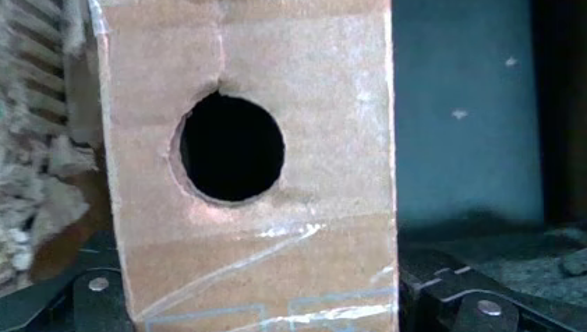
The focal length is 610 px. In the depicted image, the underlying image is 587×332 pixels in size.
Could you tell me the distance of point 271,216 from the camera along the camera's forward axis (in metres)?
0.108

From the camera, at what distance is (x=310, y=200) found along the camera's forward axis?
0.109m

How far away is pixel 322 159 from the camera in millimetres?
108

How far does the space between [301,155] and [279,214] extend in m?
0.011

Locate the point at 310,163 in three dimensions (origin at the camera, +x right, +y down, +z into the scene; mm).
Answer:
(2, 0, 108)

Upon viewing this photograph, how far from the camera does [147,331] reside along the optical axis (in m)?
0.107

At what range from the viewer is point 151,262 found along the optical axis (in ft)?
0.344

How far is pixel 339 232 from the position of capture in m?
0.111

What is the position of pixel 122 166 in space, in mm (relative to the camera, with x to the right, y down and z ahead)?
(-30, 0, 102)

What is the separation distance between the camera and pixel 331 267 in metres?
0.111

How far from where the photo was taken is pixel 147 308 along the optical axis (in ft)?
0.347

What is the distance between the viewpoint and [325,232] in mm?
110

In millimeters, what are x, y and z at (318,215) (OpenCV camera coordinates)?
(4, 9, 109)
